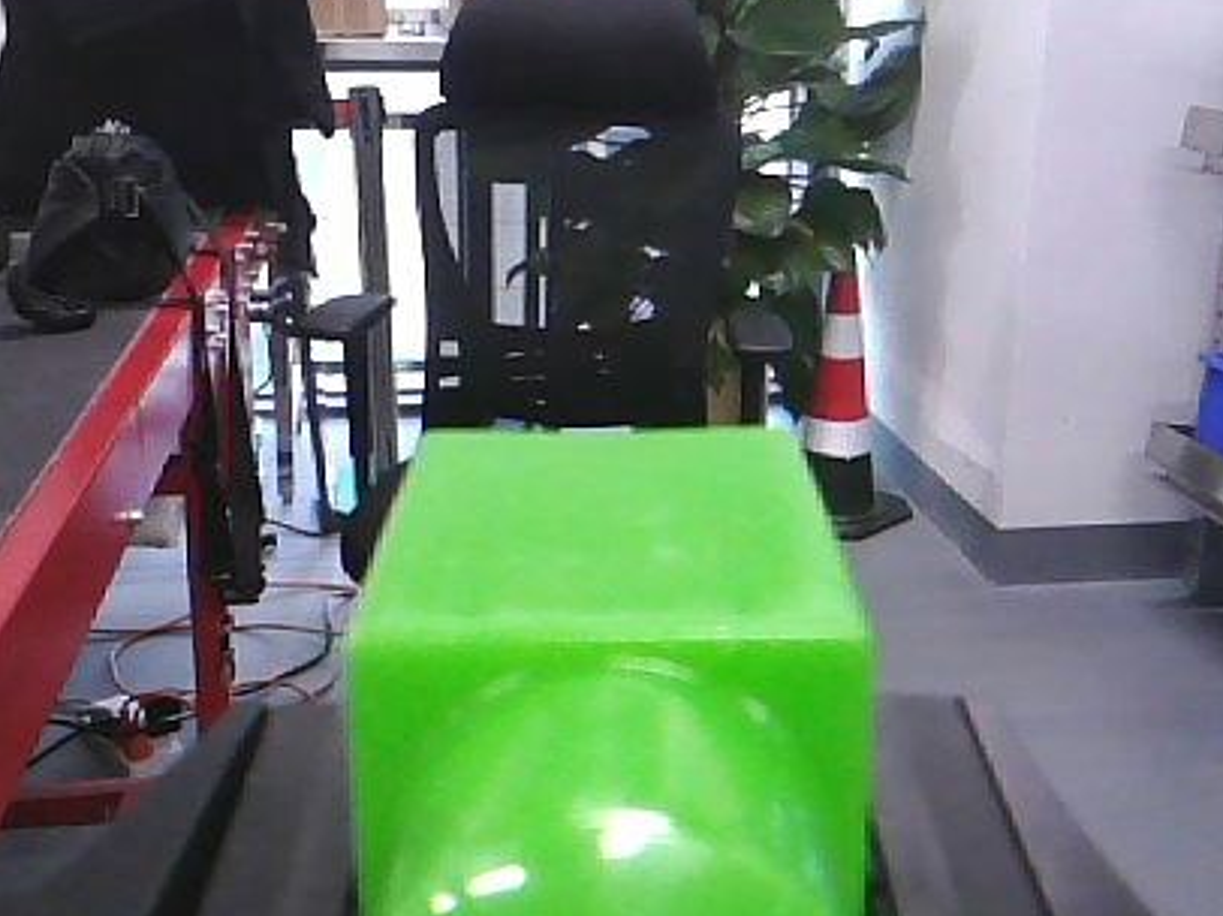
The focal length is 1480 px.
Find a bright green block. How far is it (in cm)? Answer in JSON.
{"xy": [606, 712], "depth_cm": 8.3}
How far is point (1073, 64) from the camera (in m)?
2.40
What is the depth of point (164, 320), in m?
1.50
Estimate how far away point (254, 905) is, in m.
0.09
